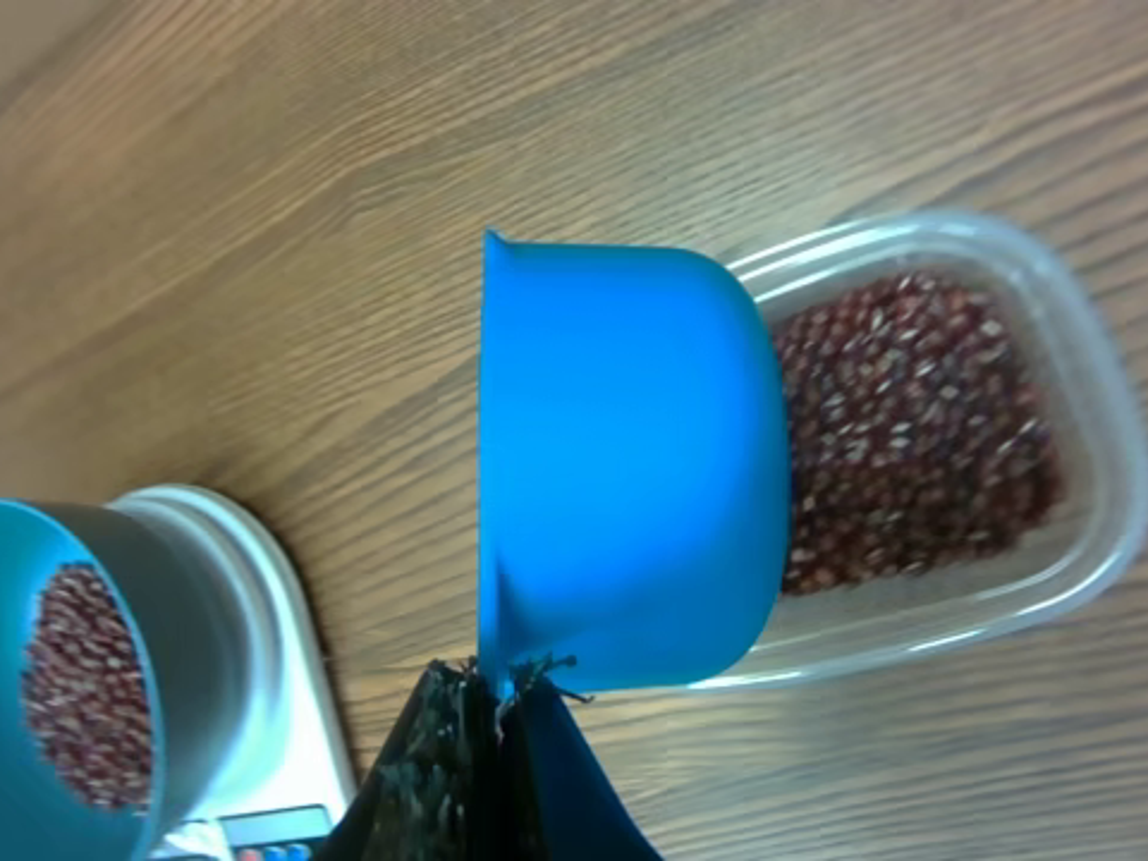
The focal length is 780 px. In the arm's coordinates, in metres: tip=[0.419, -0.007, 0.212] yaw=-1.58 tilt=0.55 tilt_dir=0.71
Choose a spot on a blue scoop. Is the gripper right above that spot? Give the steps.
Blue scoop: pixel (634, 455)
Going straight down, the gripper lands at: (721, 504)
Error right in the image ≈ 0.014 m, after correcting for the viewing angle (in raw pixels, the point is left of the landing spot)
Error up in the image ≈ 0.031 m
Image right, in the arm's axes = (cos(yaw), sin(yaw)) = (cos(-1.58), sin(-1.58)) = (-0.009, -1.000)
Image up, in the arm's axes = (-sin(yaw), cos(yaw)) = (1.000, -0.009)
Move = error right × image right + error up × image up = 0.014 × (-0.009, -1.000) + 0.031 × (1.000, -0.009) = (0.031, -0.014) m
New position = tip + move = (0.419, -0.007) + (0.031, -0.014) = (0.450, -0.021) m
Distance to move = √(0.031² + (-0.014)²) = 0.034 m
Lined up (within 0.02 m)? 0.034 ≥ 0.02, so no
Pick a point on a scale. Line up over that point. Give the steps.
Scale: pixel (266, 811)
Going straight down, the gripper lands at: (721, 504)
Error right in the image ≈ -0.200 m
Error up in the image ≈ -0.152 m
Image right, in the arm's axes = (cos(yaw), sin(yaw)) = (cos(-1.58), sin(-1.58)) = (-0.009, -1.000)
Image up, in the arm's axes = (-sin(yaw), cos(yaw)) = (1.000, -0.009)
Move = error right × image right + error up × image up = -0.200 × (-0.009, -1.000) + (-0.152) × (1.000, -0.009) = (-0.150, 0.201) m
New position = tip + move = (0.419, -0.007) + (-0.150, 0.201) = (0.269, 0.194) m
Distance to move = √((-0.150)² + 0.201²) = 0.251 m
Lined up before the move (within 0.02 m)? 0.251 ≥ 0.02, so no
